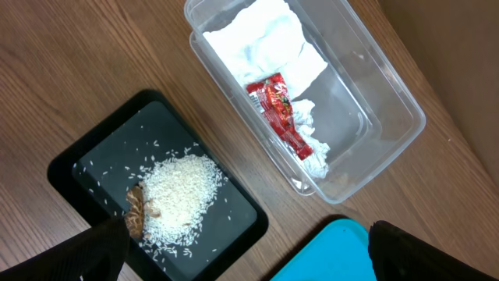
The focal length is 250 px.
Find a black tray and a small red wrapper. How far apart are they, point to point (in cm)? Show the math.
Black tray: pixel (117, 145), depth ≈ 37.4 cm
Small red wrapper: pixel (269, 94), depth ≈ 38.0 cm
Offset in the image plane ≈ 23.8 cm
Depth offset = 38.0 - 37.4 = 0.6 cm
Straight-line distance = √(offset in the image plane² + depth offset²) = √(23.8² + 0.6²) = 23.8 cm
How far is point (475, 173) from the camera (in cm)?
48.1
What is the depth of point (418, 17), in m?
0.413
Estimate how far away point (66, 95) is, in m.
0.366
